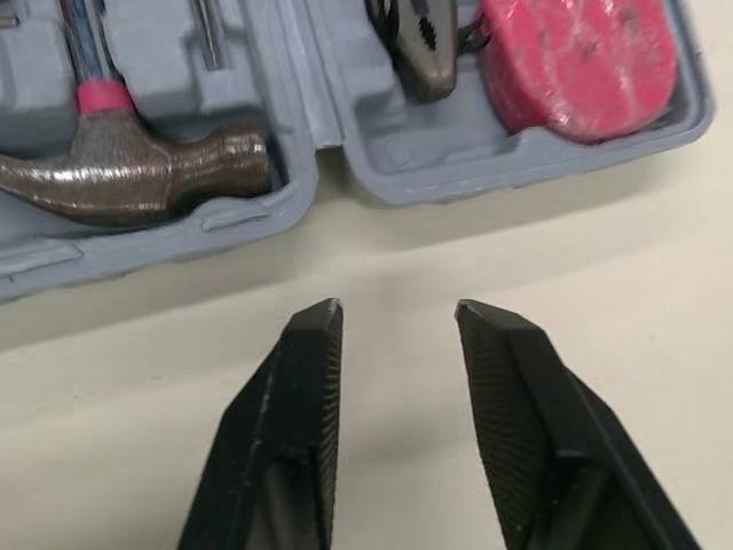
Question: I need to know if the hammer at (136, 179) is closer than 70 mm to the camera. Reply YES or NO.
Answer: NO

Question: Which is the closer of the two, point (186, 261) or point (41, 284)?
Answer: point (41, 284)

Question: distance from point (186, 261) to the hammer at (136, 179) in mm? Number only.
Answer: 27

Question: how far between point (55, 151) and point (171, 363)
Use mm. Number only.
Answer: 60

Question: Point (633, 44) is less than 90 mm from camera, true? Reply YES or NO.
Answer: NO

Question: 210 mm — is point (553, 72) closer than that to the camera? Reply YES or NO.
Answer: YES

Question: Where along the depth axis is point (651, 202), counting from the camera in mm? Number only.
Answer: 154

